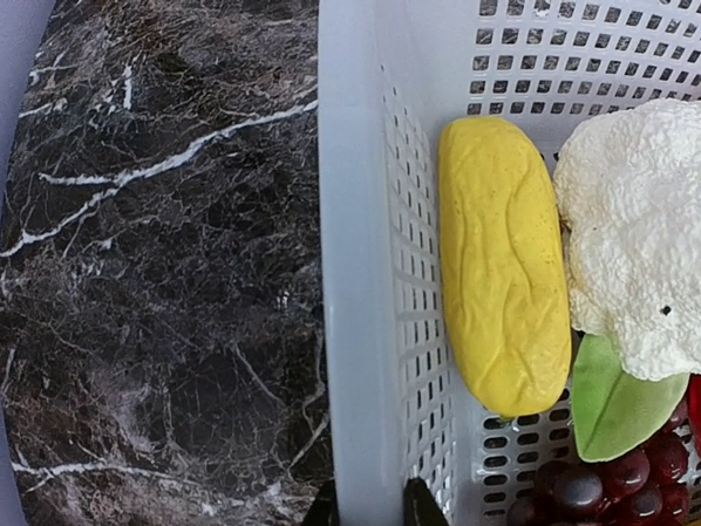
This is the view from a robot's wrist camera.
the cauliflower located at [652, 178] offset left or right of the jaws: Right 8.9 cm.
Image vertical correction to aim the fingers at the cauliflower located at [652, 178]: Up.
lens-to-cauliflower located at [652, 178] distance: 10.3 cm.
